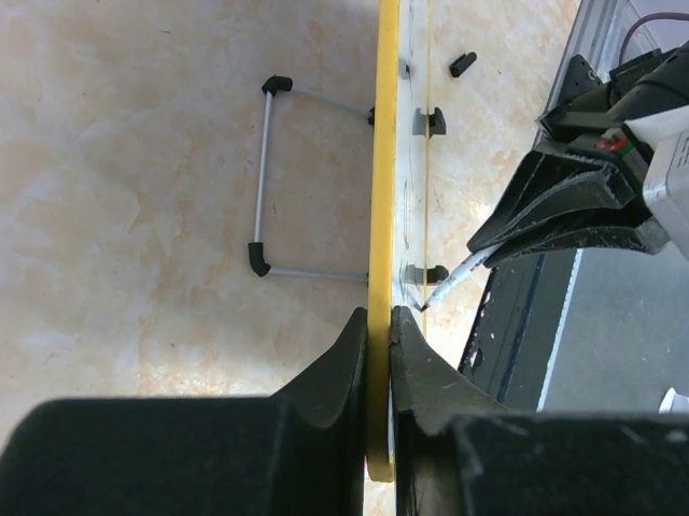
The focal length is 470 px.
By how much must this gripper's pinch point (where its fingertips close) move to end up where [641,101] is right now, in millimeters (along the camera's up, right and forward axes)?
(102, 144, 82)

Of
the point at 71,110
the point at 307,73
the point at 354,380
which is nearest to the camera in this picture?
the point at 354,380

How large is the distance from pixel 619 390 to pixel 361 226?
438 millimetres

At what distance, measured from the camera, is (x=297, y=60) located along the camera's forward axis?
387 mm

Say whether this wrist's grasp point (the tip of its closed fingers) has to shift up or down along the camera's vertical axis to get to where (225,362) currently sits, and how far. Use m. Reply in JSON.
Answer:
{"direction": "down", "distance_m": 0.054}

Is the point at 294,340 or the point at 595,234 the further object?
the point at 294,340

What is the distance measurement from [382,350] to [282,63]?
0.334 m

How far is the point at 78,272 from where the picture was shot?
29.4 cm

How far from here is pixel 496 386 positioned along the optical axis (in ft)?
1.523

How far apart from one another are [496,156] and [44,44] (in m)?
0.411

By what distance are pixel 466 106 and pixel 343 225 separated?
0.694 feet

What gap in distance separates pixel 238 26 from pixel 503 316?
0.366 m

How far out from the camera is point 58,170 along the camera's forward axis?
0.967 ft

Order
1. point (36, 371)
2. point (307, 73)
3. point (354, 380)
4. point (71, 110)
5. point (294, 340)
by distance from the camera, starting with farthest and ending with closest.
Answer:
point (307, 73) > point (294, 340) > point (71, 110) > point (36, 371) > point (354, 380)

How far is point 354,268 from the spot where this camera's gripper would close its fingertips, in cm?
24.4

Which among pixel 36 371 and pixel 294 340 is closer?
pixel 36 371

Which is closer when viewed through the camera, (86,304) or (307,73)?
(86,304)

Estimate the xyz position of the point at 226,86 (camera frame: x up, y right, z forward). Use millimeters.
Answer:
(128, -87, 354)

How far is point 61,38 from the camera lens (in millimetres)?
303

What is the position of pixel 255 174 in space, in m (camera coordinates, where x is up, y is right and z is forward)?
(0.063, -0.066, 0.358)

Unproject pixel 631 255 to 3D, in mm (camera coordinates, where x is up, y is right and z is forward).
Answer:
(4, 410, 630)

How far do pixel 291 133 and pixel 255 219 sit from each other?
0.258 feet

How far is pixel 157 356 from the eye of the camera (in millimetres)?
310

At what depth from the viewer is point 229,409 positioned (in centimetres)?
3.5

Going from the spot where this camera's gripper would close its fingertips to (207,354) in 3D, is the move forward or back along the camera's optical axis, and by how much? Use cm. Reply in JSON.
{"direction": "forward", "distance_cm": 17.7}

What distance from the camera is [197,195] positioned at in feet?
1.097

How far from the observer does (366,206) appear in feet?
1.331
